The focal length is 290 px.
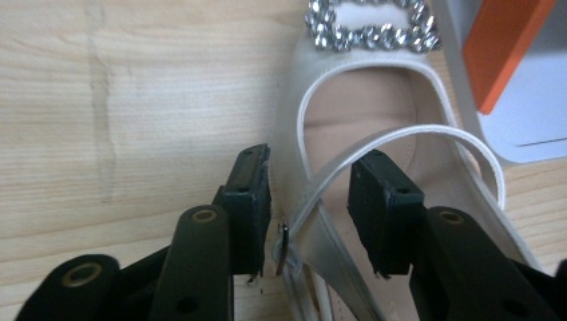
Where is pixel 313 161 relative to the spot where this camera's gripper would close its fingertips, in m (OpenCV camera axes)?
(0.006, -0.007, 0.041)

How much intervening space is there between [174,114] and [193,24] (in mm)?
54

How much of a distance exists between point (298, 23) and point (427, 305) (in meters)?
0.156

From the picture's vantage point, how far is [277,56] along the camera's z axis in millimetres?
166

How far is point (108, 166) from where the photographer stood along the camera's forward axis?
14.8 cm

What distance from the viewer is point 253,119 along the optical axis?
0.520 feet

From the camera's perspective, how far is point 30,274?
0.137 m

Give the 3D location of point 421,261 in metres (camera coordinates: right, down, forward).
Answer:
(0.034, 0.025, 0.071)

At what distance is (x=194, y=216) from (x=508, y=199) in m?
0.176

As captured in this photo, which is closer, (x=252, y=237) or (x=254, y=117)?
(x=252, y=237)

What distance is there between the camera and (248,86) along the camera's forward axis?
161 millimetres

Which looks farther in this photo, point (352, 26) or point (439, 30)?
point (439, 30)

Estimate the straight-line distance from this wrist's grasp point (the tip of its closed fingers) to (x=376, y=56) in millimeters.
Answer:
59

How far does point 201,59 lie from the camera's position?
0.161 metres

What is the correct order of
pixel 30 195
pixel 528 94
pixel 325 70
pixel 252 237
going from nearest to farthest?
1. pixel 252 237
2. pixel 325 70
3. pixel 30 195
4. pixel 528 94

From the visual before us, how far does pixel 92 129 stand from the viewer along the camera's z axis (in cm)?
15.0

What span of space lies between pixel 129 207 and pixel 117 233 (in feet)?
0.044

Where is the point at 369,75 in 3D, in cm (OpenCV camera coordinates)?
(4.8, -4.8, 16.3)

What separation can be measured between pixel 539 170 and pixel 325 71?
0.505ft

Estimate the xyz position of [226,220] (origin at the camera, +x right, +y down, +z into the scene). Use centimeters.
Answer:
(-1.4, 1.5, 7.2)

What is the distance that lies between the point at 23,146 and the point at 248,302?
0.453ft

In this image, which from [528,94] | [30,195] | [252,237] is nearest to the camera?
[252,237]

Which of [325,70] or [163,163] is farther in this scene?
[163,163]

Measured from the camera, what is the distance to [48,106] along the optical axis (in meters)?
0.150

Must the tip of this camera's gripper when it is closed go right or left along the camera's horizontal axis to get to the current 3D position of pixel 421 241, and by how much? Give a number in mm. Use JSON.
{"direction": "right", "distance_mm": 25}

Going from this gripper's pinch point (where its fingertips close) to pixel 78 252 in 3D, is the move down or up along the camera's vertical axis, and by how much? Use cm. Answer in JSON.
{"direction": "down", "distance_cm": 3.7}

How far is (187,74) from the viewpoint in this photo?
0.522 feet
